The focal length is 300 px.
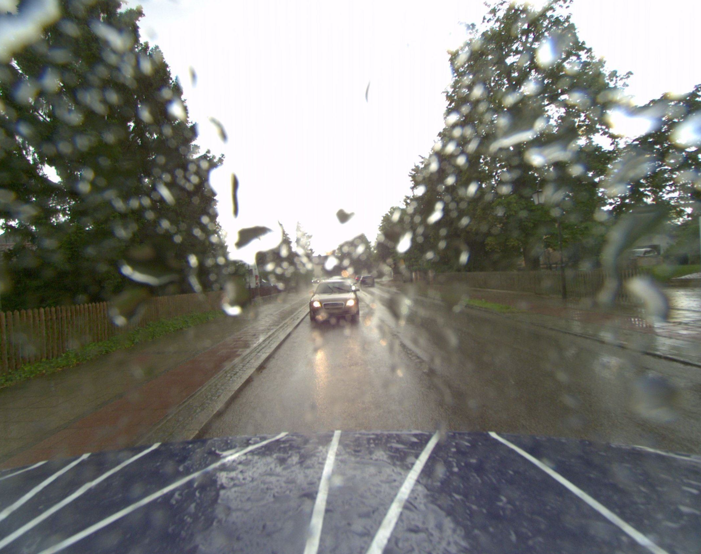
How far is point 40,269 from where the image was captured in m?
7.69

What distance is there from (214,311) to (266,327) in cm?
351

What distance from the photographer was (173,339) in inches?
330

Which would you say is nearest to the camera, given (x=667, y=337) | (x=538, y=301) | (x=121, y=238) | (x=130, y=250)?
(x=667, y=337)

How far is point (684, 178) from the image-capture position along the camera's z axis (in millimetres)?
13267

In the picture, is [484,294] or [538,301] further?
[484,294]

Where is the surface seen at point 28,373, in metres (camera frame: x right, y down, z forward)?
(-5.19, 1.55, 4.61)

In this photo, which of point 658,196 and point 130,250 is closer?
point 130,250

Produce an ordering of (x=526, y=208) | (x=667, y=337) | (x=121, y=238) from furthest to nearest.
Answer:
(x=526, y=208)
(x=121, y=238)
(x=667, y=337)

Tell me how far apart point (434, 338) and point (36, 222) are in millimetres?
10045

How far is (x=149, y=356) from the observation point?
7.42 meters

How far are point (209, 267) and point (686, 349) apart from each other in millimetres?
12938

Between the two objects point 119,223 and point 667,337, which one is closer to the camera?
point 667,337

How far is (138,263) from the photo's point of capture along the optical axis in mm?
7576

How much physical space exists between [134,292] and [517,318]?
44.2ft

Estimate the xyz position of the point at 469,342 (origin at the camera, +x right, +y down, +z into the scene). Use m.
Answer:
(2.72, 1.52, 7.02)

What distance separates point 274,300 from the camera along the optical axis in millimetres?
21668

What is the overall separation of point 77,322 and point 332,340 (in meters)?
5.34

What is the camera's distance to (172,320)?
8.80 metres

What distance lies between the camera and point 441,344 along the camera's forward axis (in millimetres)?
6975

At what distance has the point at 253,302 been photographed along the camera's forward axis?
17245mm

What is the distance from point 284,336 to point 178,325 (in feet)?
11.6

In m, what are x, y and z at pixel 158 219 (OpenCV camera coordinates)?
(-6.41, -1.89, 9.72)
